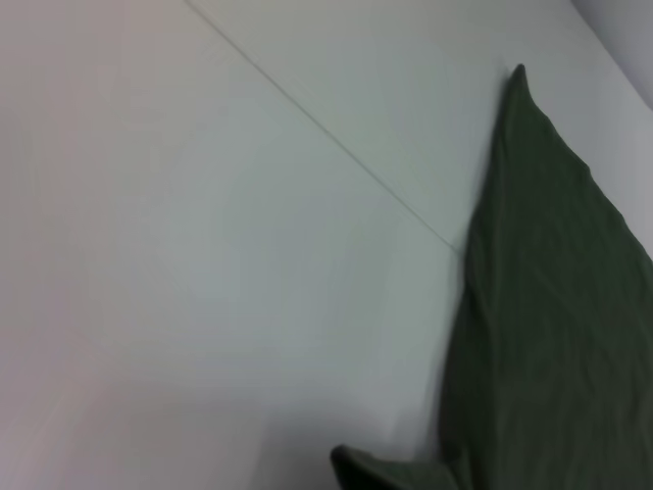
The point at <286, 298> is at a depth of 11.4 inches.
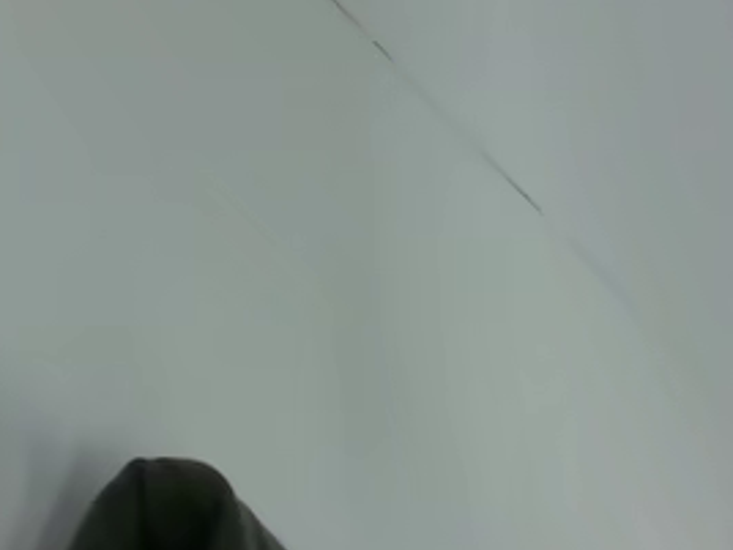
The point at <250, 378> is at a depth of 16.7 inches.
